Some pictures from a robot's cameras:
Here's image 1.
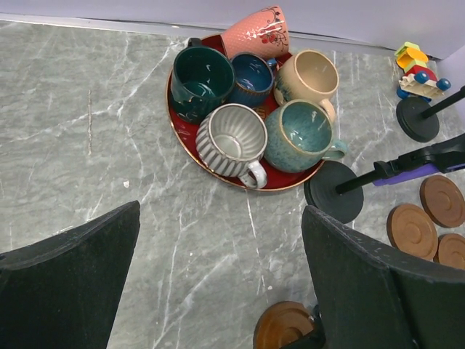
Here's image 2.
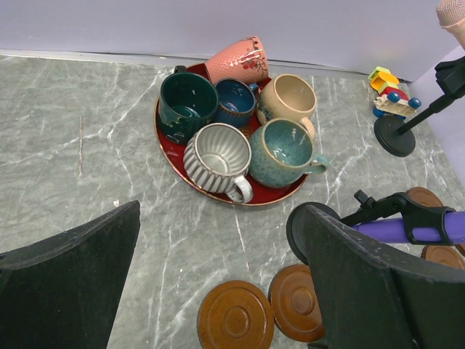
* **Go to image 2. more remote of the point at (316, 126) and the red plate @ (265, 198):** point at (316, 126)
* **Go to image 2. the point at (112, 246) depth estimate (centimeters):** 11.6
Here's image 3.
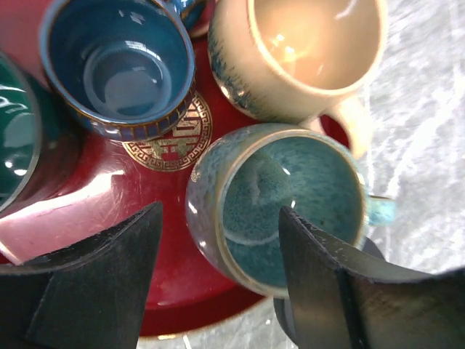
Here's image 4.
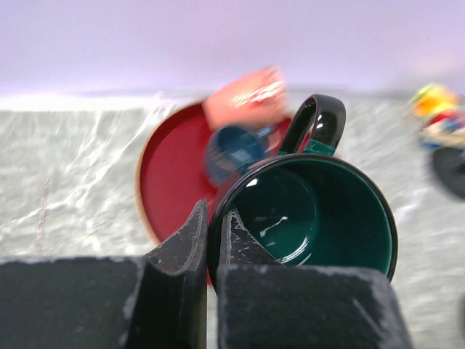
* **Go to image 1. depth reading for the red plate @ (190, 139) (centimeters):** 44.2
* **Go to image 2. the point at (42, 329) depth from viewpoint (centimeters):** 7.5
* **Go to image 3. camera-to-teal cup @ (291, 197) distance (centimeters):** 22.5
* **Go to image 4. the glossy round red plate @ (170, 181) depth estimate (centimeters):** 39.1
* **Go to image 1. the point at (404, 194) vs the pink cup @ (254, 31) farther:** point at (404, 194)
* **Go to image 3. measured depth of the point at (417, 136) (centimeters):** 28.6
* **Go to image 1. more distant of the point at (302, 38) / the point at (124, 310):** point at (302, 38)
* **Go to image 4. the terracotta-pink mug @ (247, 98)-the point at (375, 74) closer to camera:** terracotta-pink mug @ (247, 98)
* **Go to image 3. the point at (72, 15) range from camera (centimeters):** 14.7
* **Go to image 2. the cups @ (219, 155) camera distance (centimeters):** 47.1
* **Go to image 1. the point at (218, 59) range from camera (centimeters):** 41.6
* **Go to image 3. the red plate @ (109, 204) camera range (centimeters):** 20.5
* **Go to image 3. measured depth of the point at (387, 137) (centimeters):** 27.5
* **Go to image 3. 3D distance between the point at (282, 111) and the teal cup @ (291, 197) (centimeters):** 8.4
